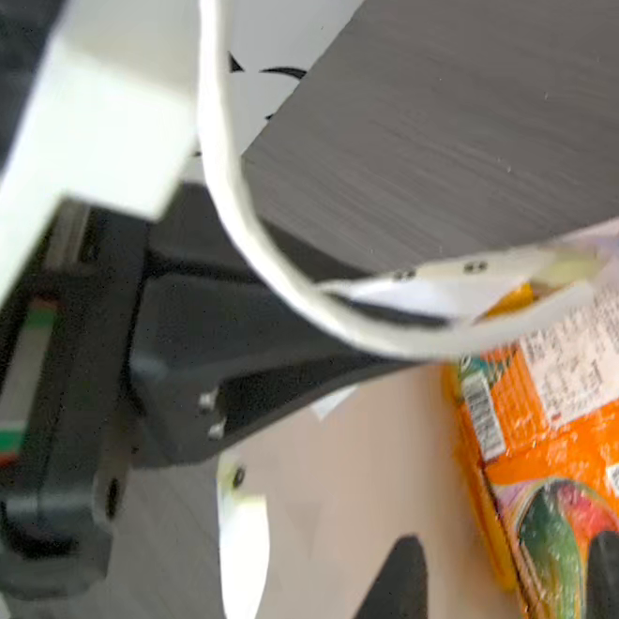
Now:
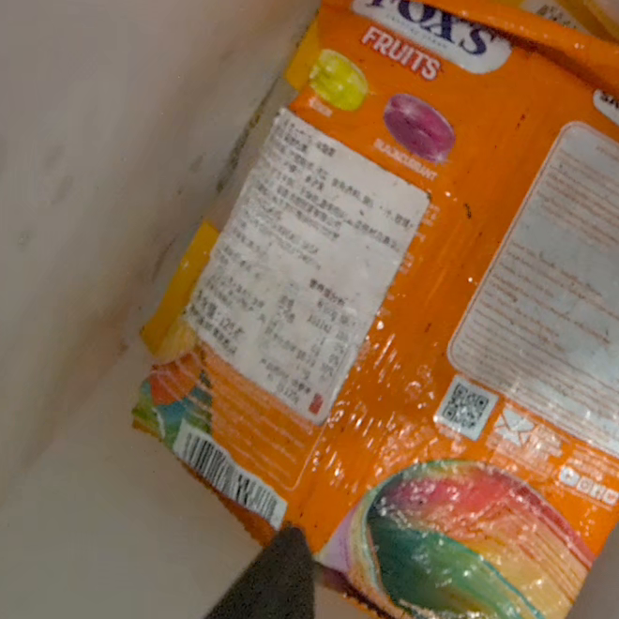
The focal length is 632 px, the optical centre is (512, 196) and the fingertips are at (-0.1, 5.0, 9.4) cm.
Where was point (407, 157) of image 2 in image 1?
out of view
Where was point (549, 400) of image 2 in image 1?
out of view
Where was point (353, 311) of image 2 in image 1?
[602, 390]
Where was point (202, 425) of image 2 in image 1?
[489, 380]
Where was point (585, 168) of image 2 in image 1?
out of view
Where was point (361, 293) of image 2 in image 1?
[612, 385]
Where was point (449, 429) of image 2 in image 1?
[608, 481]
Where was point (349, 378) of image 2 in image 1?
[578, 418]
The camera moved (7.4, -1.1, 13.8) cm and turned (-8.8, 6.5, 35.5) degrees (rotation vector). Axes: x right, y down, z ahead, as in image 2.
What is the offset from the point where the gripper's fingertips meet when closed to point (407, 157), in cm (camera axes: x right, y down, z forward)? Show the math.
In image 1: out of view, so can't triangulate
Estimated depth ≈ 16.4 cm
Right of the camera = (x − centre x) × depth ÷ focal length = (407 − 512) × 16.4 ÷ 632 = -2.7 cm
Down from the camera = (y − centre y) × depth ÷ focal length = (157 − 196) × 16.4 ÷ 632 = -1.0 cm
Offset = (right, down, depth) − fingertips = (-2.7, -1.0, 16.4) − (-0.1, 5.0, 9.4) = (-2.6, -6.0, 7.0) cm
Would the fingertips close on that exact spot? no
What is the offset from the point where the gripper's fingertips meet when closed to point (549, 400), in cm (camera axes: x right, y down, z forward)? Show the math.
In image 1: out of view, so can't triangulate
Estimated depth ≈ 16.2 cm
Right of the camera ≈ 1.0 cm
Down from the camera ≈ 4.9 cm
Offset = (right, down, depth) − fingertips = (1.0, 4.9, 16.2) − (-0.1, 5.0, 9.4) = (1.1, -0.1, 6.8) cm
Would the fingertips close on that exact spot? no
